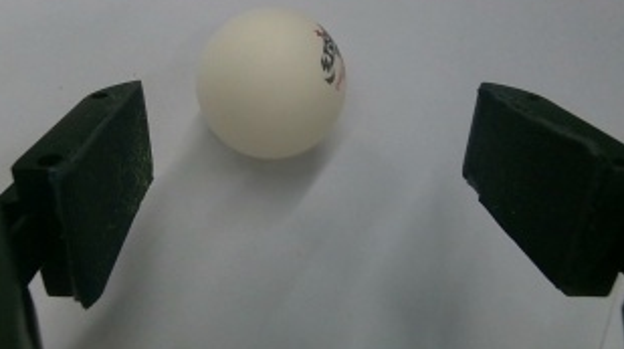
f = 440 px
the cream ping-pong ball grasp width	1.4 inches
